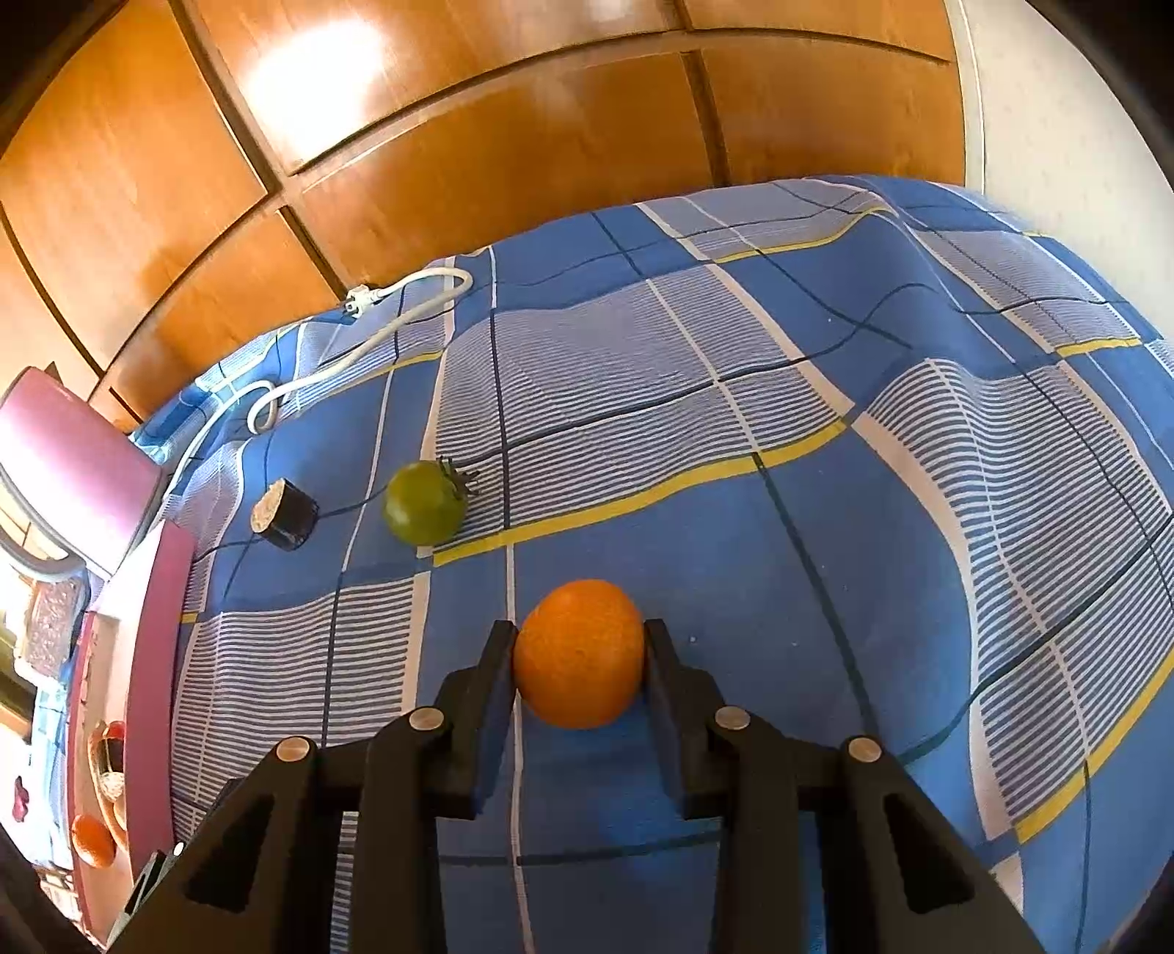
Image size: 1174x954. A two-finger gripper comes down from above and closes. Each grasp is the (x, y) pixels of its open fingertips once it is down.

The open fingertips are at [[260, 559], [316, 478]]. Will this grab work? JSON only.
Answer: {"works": true}

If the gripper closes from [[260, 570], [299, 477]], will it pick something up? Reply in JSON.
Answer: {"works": true}

